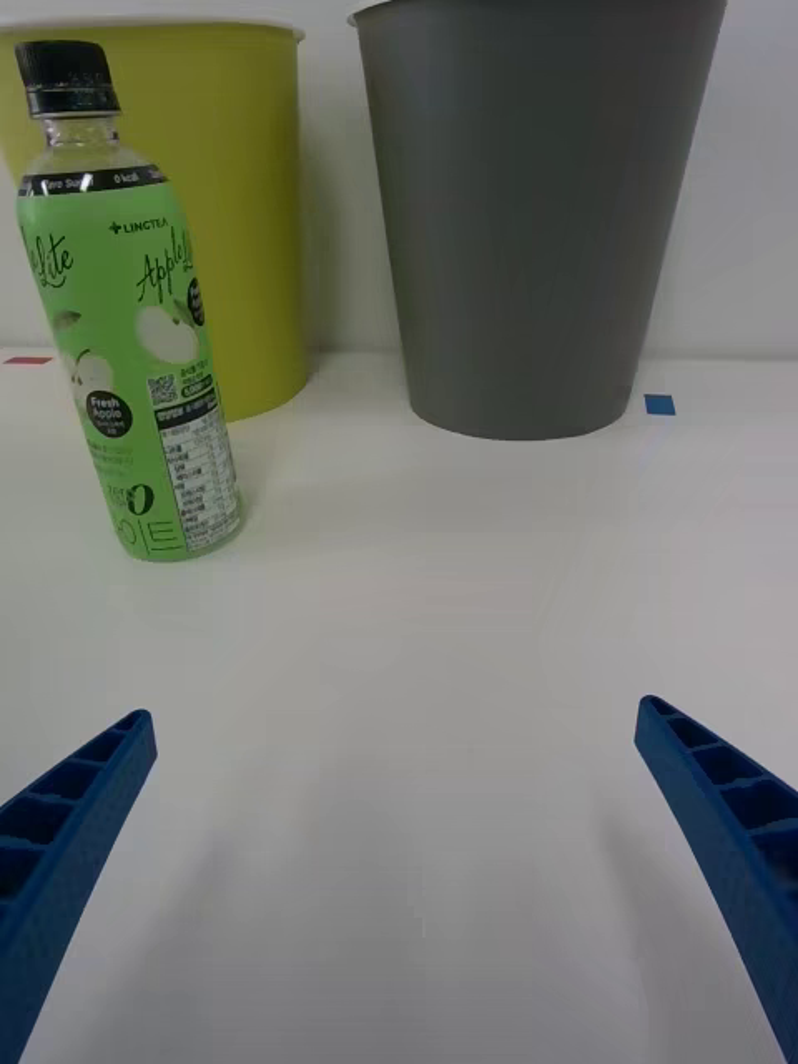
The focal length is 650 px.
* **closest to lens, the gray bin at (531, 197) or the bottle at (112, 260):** the bottle
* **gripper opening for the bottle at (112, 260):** 2.3 in
